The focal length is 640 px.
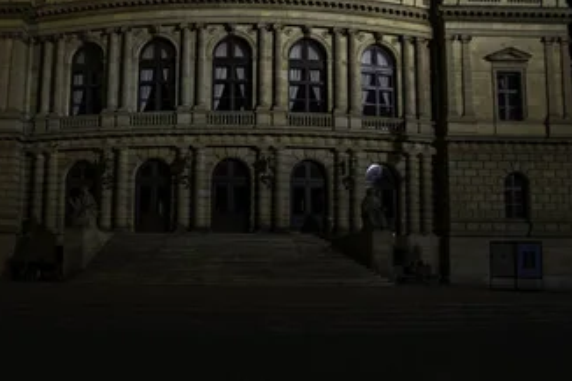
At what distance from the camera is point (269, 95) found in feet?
124

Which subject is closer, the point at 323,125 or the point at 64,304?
the point at 64,304

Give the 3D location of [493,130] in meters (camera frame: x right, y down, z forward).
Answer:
(12.49, -3.57, 39.61)

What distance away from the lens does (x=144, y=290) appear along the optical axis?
21818 millimetres

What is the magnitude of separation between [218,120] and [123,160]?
594 centimetres

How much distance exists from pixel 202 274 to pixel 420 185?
17119mm

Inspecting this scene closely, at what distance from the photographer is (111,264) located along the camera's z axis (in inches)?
1111

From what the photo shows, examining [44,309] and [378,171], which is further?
[378,171]

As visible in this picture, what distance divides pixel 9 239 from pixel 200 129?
42.5 ft

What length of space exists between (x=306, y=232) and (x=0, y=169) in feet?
60.4

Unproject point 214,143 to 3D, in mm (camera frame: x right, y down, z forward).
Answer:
(-4084, -2707, 36593)

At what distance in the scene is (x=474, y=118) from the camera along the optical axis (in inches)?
1552

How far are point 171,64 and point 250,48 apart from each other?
16.1 feet

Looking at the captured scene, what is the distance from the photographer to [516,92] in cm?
4063

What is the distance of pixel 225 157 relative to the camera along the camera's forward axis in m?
36.8

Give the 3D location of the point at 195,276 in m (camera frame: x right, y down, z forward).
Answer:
(-3.86, 3.66, 26.97)

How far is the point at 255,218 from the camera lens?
1434 inches

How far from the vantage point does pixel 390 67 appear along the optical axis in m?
40.7

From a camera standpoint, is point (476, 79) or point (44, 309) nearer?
point (44, 309)

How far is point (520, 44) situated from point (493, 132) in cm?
586

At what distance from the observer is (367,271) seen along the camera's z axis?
28.4 metres
